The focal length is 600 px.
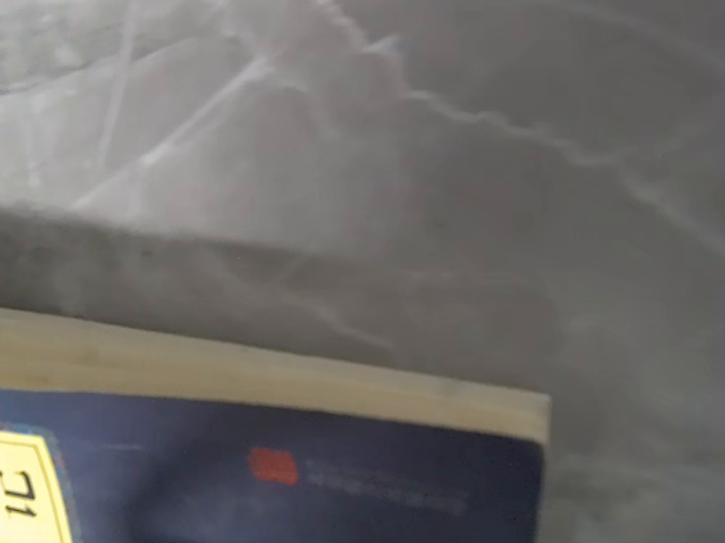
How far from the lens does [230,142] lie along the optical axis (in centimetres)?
10.4

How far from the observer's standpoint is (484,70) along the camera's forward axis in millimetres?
92

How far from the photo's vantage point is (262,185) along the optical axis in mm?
103

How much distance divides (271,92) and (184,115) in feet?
0.06

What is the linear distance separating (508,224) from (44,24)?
9.2 cm

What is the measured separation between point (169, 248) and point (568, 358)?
0.07m

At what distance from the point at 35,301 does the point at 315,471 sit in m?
0.07

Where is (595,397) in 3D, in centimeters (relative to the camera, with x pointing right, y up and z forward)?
(3.2, -1.7, 9.2)

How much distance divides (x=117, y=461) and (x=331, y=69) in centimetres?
6.7

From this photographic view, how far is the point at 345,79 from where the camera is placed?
9.8cm

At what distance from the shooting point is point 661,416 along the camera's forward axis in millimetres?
90

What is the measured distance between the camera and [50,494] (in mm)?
95

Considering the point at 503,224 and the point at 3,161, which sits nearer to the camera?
the point at 503,224

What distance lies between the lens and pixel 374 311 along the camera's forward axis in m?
0.10

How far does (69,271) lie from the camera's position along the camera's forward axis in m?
0.12

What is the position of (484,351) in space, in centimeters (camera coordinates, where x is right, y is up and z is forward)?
(1.8, -1.2, 9.6)

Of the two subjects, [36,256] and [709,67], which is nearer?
[709,67]

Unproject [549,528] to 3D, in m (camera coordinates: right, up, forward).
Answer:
(0.028, -0.037, 0.095)

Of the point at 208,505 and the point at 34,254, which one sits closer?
the point at 208,505

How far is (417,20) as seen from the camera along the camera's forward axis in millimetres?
94

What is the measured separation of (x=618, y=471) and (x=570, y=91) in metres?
0.05
